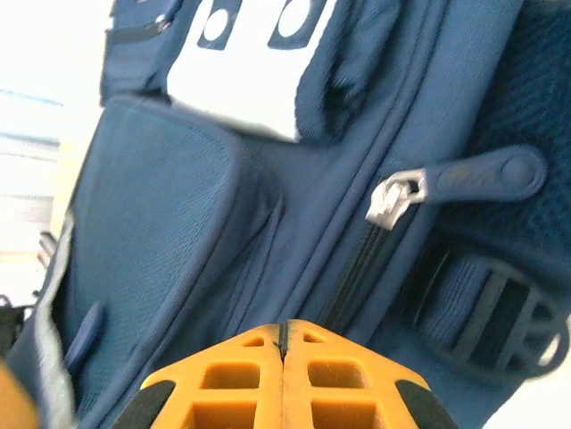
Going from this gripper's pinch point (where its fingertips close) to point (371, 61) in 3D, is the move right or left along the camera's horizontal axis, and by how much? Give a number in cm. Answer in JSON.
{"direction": "right", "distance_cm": 2.5}

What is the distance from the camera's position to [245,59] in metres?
0.14

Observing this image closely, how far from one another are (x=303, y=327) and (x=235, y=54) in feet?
0.37

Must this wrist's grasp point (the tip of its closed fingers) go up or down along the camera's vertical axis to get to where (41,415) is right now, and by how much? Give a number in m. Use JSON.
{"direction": "down", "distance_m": 0.042}

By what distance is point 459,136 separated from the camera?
88 mm

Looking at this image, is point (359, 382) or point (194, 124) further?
point (194, 124)

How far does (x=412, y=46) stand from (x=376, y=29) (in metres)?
0.01

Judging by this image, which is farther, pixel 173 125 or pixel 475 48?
pixel 173 125

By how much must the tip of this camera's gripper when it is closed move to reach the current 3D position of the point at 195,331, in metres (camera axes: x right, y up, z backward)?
(-0.029, -0.005, -0.021)

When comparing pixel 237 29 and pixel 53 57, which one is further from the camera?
pixel 53 57

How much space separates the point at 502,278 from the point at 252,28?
125mm

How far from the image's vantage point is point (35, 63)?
609mm

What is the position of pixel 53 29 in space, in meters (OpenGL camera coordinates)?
(-0.405, 0.321, -0.615)

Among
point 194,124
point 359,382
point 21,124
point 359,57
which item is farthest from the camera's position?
point 21,124

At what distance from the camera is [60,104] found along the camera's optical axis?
0.65 meters

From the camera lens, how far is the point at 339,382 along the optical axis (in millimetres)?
73

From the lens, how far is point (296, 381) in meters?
0.06

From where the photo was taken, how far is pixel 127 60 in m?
0.24

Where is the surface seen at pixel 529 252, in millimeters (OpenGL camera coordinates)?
(64, -10, -91)

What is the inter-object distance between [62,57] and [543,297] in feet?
2.55

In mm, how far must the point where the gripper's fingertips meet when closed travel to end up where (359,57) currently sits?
84

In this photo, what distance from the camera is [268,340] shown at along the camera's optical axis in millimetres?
80

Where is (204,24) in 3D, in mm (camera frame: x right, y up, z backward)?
(-38, 91, -169)

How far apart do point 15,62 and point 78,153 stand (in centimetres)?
21.9

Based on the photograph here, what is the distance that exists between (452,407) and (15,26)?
0.78m

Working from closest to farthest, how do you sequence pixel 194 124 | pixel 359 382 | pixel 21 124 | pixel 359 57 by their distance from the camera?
pixel 359 382 → pixel 359 57 → pixel 194 124 → pixel 21 124

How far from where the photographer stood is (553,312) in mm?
91
